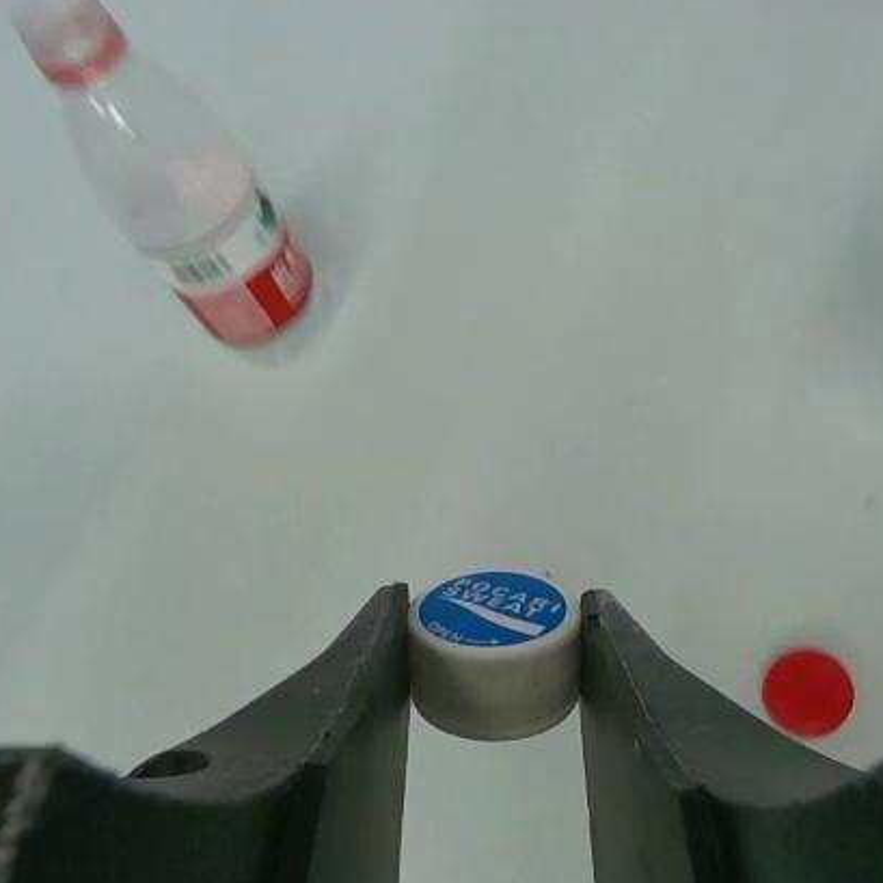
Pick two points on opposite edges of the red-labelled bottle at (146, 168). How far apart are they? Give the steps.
Actual size: about 5.7 cm
Edge pixels: (104, 206), (212, 112)
Size in pixels = sqrt((212 - 104)^2 + (206 - 112)^2) = 143 px
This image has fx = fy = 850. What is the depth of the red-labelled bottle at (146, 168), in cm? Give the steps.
Depth = focal length * actual size / size in pixels = 850 * 5.7 / 143 = 33.9 cm
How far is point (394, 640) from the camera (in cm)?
12.2
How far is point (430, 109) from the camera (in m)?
0.468
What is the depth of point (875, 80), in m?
0.409
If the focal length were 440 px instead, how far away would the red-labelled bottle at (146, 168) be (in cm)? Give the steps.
Depth = focal length * actual size / size in pixels = 440 * 5.7 / 143 = 17.5 cm
